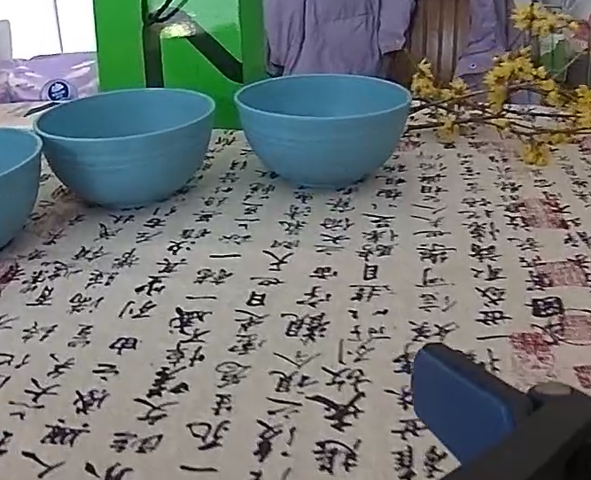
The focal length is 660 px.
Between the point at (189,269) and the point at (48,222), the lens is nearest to the point at (189,269).
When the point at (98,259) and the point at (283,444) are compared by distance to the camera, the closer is the point at (283,444).
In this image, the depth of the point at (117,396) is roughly 308 mm.
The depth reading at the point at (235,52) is 652 mm.
